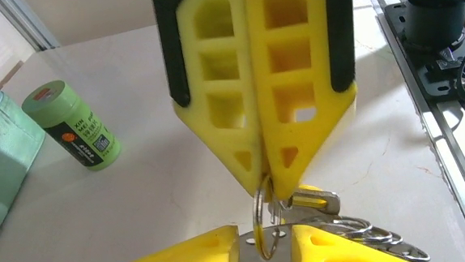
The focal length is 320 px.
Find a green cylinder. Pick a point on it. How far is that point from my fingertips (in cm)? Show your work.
Where the fingertips would meet: pixel (265, 242), depth ~ 9.4 cm
Green cylinder: pixel (53, 105), depth ~ 32.3 cm
Ahead = object depth - fingertip depth = 32.3 - 9.4 = 22.9 cm
Right of the fingertips ~ -21.3 cm
Down from the fingertips ~ -5.3 cm
Straight-line distance = sqrt(ahead**2 + right**2 + down**2) = sqrt(22.9**2 + (-21.3)**2 + (-5.3)**2) = 31.7 cm
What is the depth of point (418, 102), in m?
0.339
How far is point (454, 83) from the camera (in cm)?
33.1
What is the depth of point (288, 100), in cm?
8.6
